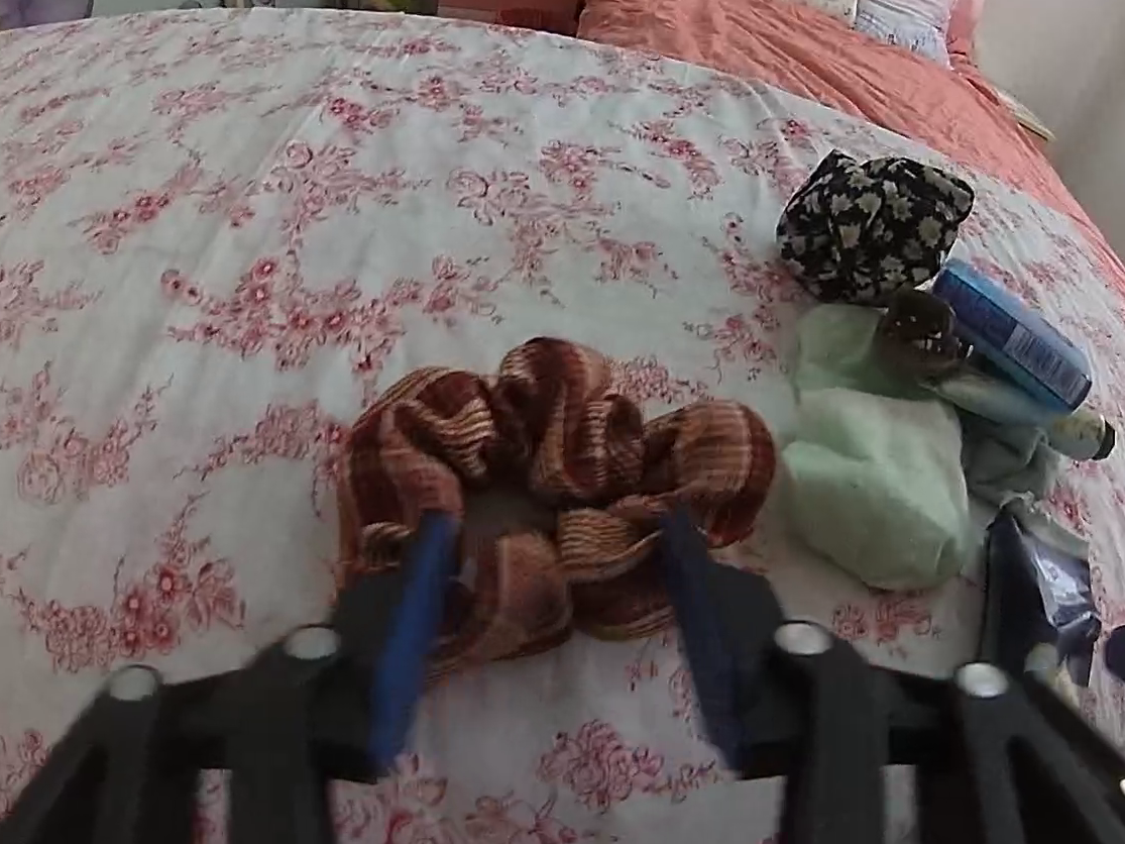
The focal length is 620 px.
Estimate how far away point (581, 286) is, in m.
0.21
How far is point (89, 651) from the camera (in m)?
0.10
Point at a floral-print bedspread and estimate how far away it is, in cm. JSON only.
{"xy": [83, 298], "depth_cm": 16.8}
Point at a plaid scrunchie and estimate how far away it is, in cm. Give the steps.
Location: (542, 430)
Edge pixels: (525, 344), (581, 628)
Apparent span = sqrt((581 - 525)^2 + (628 - 344)^2) = 289 px
Physical span: about 6.7 cm
Depth = focal length * physical span / apparent span = 620 * 6.7 / 289 = 14.4 cm
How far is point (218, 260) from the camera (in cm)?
19.0
